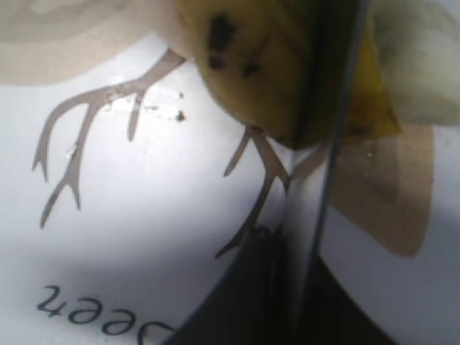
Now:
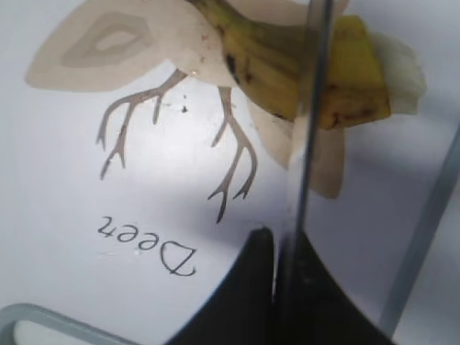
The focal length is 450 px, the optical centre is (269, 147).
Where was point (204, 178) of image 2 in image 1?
[207, 226]
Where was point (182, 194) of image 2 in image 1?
[170, 252]
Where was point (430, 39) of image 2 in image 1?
out of view
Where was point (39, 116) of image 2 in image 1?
out of view
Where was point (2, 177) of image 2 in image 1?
out of view
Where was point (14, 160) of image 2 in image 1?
out of view
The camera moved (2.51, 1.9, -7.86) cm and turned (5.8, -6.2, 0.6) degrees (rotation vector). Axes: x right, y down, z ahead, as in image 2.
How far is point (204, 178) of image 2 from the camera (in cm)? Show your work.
Match in image 1: (207, 226)
Lens distortion: small
Corrected for the turn = (207, 226) rotated by (-5.8, 6.2, -0.6) degrees = (256, 273)
Disparity in y = 273 − 178 = 95 px
Pixels from centre = 273 − 147 = 126 px
Depth = (focal length × move down − pixels from centre × move ahead) / disparity = (450 × 1.9 − 126 × (-7.86)) / 95 = (855 − (-990.36)) / 95 = 1845.36 / 95 = 19.4 cm
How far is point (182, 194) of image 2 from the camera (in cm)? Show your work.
Match in image 1: (170, 252)
Lens distortion: small
Corrected for the turn = (170, 252) rotated by (-5.8, 6.2, -0.6) degrees = (219, 300)
Disparity in y = 300 − 194 = 106 px
Pixels from centre = 300 − 147 = 153 px
Depth = (focal length × move down − pixels from centre × move ahead) / disparity = (450 × 1.9 − 153 × (-7.86)) / 106 = (855 − (-1202.58)) / 106 = 2057.58 / 106 = 19.4 cm
